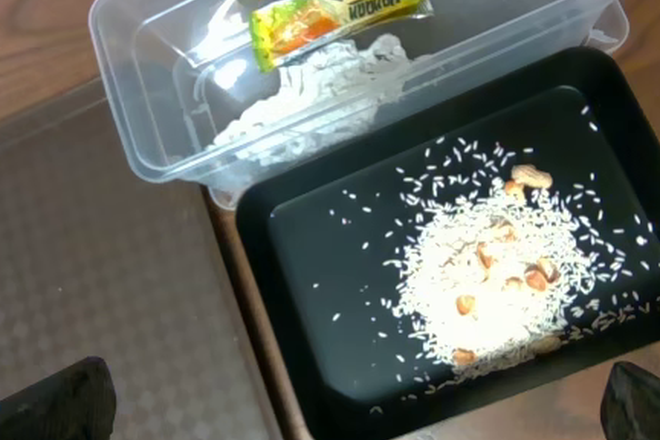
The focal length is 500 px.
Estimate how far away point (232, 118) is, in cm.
38.1
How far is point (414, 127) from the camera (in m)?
0.355
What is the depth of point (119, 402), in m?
0.378
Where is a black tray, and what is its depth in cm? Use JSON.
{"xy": [558, 109], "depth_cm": 35.4}
